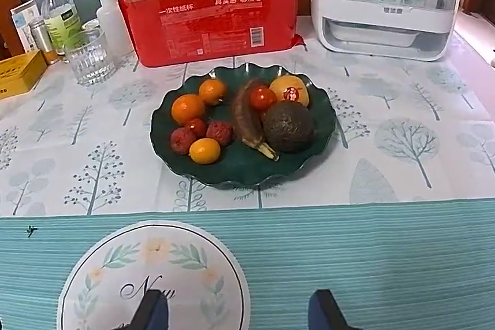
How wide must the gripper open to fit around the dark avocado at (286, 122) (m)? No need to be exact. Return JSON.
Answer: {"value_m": 0.06}
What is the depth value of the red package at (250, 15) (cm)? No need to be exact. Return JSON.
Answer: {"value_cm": 51}
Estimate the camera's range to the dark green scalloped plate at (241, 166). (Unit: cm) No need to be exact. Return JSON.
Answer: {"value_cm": 42}
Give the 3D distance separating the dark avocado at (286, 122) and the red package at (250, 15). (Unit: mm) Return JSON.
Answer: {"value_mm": 250}
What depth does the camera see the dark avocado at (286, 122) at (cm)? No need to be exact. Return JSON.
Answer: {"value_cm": 38}
